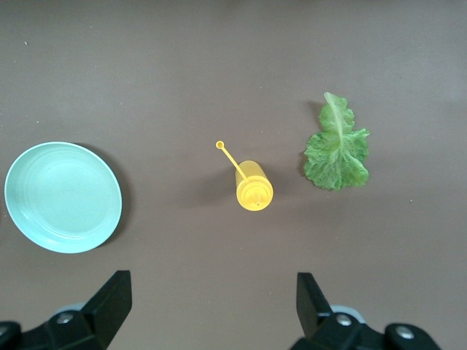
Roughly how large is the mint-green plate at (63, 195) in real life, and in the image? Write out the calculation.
True size: about 19.7 cm
Edges: (5, 197), (120, 197)
Size in pixels = 120 - 5 = 115 px
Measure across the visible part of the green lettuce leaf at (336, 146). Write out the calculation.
True size: about 16.0 cm
Edges: (335, 189), (338, 96)
Size in pixels = sqrt((338 - 335)^2 + (189 - 96)^2) = 93 px
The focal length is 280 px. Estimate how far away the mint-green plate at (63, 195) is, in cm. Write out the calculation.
Depth = focal length * true size / size in pixels = 280 * 19.7 / 115 = 48.0 cm
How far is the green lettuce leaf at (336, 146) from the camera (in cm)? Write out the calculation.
Depth = focal length * true size / size in pixels = 280 * 16.0 / 93 = 48.2 cm
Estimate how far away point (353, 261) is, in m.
0.536
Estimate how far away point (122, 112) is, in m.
0.477
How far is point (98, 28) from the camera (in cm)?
45.2
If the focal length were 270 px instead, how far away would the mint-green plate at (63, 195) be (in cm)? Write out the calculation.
Depth = focal length * true size / size in pixels = 270 * 19.7 / 115 = 46.3 cm
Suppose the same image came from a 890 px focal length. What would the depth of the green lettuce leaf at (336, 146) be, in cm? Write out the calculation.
Depth = focal length * true size / size in pixels = 890 * 16.0 / 93 = 153.1 cm
